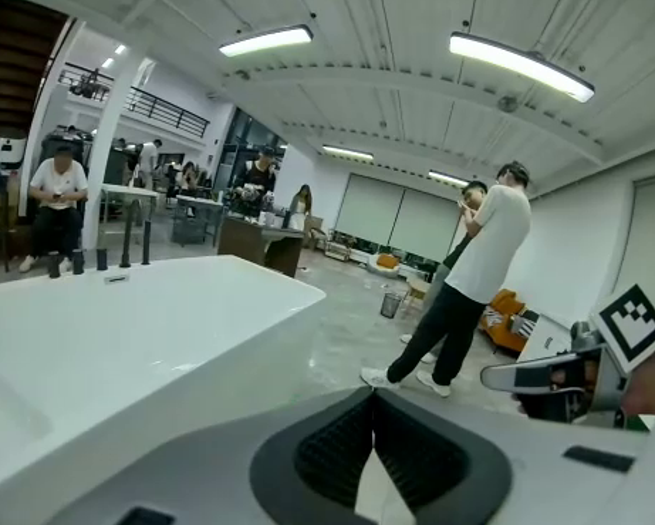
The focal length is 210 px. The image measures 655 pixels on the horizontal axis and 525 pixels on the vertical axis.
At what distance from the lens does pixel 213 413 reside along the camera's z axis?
1.671 ft

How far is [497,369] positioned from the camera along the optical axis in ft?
0.527

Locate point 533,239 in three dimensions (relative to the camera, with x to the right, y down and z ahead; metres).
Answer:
(3.712, -0.514, 2.849)

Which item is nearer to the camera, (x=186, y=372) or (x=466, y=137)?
(x=186, y=372)

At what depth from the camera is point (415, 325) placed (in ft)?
8.437

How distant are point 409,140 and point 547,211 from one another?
2915mm

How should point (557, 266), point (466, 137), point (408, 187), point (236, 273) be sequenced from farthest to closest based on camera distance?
point (408, 187) → point (466, 137) → point (557, 266) → point (236, 273)

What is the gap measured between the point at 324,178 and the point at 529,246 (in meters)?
5.020

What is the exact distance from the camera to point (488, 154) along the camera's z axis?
293.8 centimetres

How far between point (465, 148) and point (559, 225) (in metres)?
2.088

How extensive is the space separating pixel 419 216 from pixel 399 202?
0.610 meters

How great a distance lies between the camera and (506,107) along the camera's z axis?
1.394 metres

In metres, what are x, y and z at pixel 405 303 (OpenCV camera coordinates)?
(1.316, 0.698, 3.427)

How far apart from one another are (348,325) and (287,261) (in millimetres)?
1065

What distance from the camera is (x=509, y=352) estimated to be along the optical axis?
2219 millimetres

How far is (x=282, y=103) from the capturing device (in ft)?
12.481

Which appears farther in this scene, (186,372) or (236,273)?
(236,273)

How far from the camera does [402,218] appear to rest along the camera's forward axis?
511.0cm

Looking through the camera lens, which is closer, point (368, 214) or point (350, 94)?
point (350, 94)

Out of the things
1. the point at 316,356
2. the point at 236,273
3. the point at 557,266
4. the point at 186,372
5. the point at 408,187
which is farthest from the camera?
the point at 408,187

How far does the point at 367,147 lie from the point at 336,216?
190.7 centimetres

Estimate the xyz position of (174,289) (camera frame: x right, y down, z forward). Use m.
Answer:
(-0.599, 0.093, 0.771)

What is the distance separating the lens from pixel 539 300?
2234 mm
